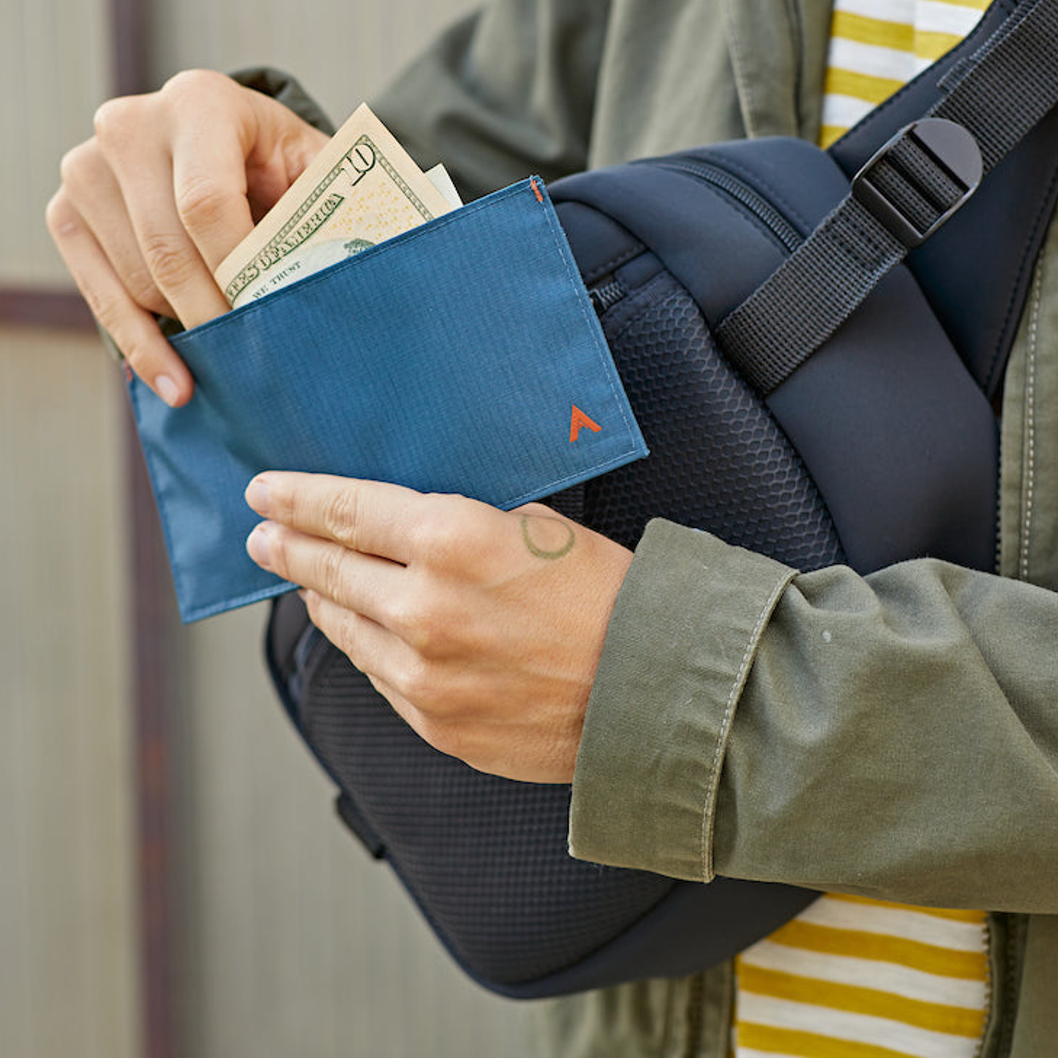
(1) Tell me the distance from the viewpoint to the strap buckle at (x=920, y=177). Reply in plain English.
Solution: The z-distance from the camera to the strap buckle at (x=920, y=177) is 32.1 in.
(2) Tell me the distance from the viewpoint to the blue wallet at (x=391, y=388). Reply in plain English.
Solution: The z-distance from the camera to the blue wallet at (x=391, y=388) is 31.3 in.
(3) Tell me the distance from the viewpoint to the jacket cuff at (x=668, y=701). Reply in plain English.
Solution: The z-distance from the camera to the jacket cuff at (x=668, y=701) is 29.1 in.
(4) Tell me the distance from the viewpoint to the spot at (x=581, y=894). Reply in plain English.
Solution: The z-distance from the camera to the spot at (x=581, y=894) is 33.1 in.
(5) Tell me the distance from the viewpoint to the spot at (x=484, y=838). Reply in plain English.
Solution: The z-distance from the camera to the spot at (x=484, y=838) is 34.1 in.
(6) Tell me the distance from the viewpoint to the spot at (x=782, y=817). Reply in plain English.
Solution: The z-distance from the camera to the spot at (x=782, y=817) is 29.0 in.
